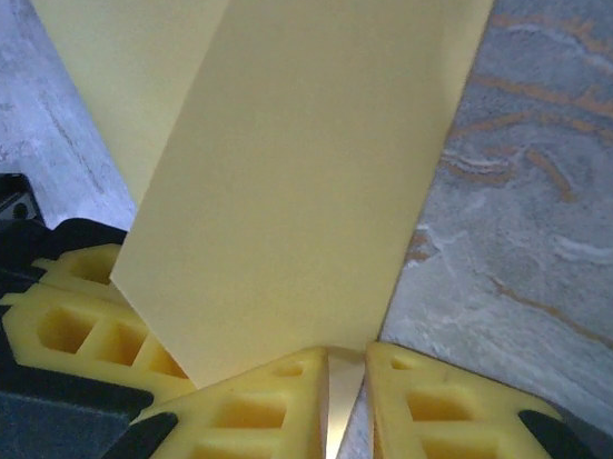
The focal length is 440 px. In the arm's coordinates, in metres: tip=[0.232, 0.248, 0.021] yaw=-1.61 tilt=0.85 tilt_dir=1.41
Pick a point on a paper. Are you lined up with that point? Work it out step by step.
Paper: at (308, 157)
Where the gripper would land if lowered vertically: (353, 362)
Offset right in the picture ≈ -0.005 m
Offset up in the picture ≈ 0.046 m
Picture right, in the arm's axes = (cos(yaw), sin(yaw)) = (cos(-1.61), sin(-1.61)) = (-0.039, -0.999)
Picture up, in the arm's axes = (-sin(yaw), cos(yaw)) = (0.999, -0.039)
Move = offset right * picture right + offset up * picture up = -0.005 * (-0.039, -0.999) + 0.046 * (0.999, -0.039) = (0.046, 0.003) m
Target = tip + move = (0.232, 0.248) + (0.046, 0.003) = (0.278, 0.251) m
Length of the move = sqrt(0.046^2 + 0.003^2) = 0.046 m
Lined up (within 0.02 m)? 0.046 >= 0.02, so no
